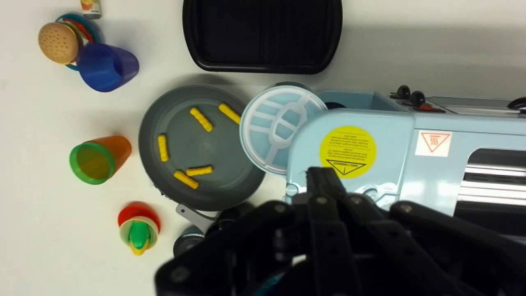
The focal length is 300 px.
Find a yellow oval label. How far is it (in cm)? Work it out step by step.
Location: (347, 148)
Opposite edges: (326, 135), (370, 167)
Apparent size = √((370 - 326)² + (167 - 135)²) = 54 px
Real size ≈ 6.5 cm
Depth = focal length · real size / apparent size = 300 · 6.5 / 54 = 36.1 cm
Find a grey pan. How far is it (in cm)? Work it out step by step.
Location: (199, 148)
Opposite edges: (180, 87), (215, 210)
Apparent size = √((215 - 180)² + (210 - 87)²) = 128 px
Real size ≈ 25.2 cm
Depth = focal length · real size / apparent size = 300 · 25.2 / 128 = 59.1 cm
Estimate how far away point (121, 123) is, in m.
0.610
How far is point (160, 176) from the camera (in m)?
0.621
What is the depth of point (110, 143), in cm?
56.6
